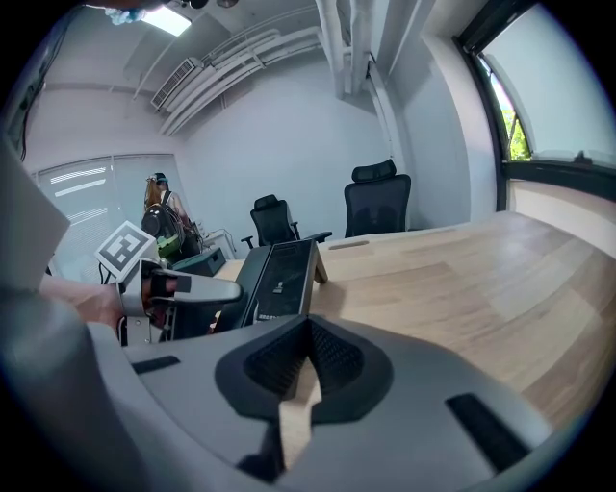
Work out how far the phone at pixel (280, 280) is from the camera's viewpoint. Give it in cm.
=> approximately 18 cm
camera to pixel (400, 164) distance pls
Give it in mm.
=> approximately 1027 mm
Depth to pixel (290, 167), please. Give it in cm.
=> approximately 165 cm
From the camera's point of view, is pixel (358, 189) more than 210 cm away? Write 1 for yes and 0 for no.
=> 0
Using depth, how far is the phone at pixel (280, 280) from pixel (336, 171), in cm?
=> approximately 168 cm
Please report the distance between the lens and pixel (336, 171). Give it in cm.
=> approximately 156 cm
